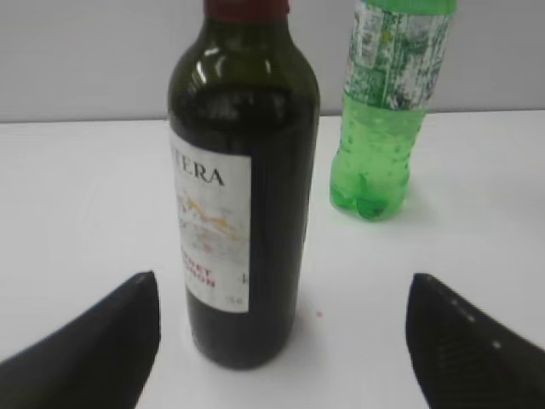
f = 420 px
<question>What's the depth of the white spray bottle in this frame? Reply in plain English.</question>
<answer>This image doesn't seem to have a white spray bottle in it.</answer>
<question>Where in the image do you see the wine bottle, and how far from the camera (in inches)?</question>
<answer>[243, 179], 5.9 in</answer>
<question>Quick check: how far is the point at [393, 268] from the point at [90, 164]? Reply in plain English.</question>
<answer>Roughly 9.9 in in a straight line.</answer>
